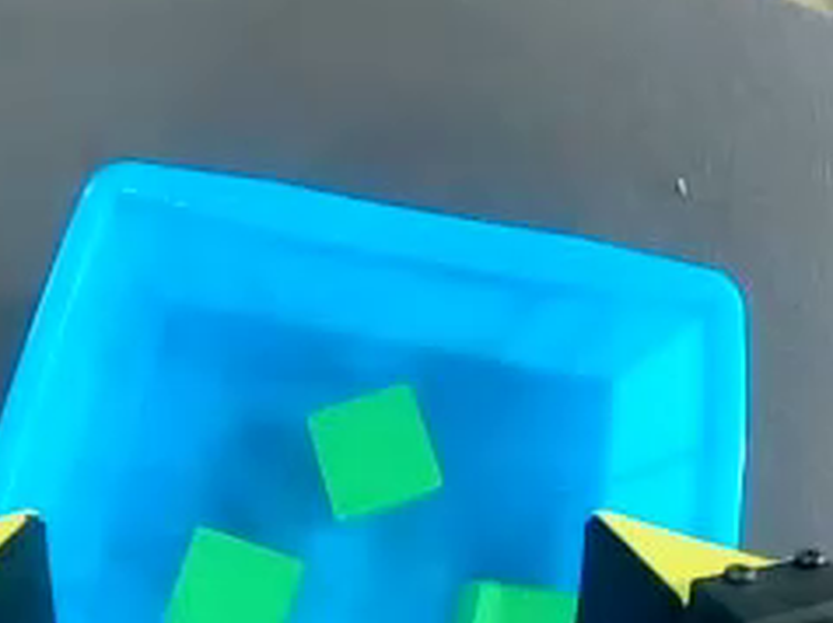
| the green cube at pixel x=376, y=456 width, estimated | 2.8 centimeters |
| distance from camera to the green cube at pixel x=376, y=456 | 18.6 centimeters |
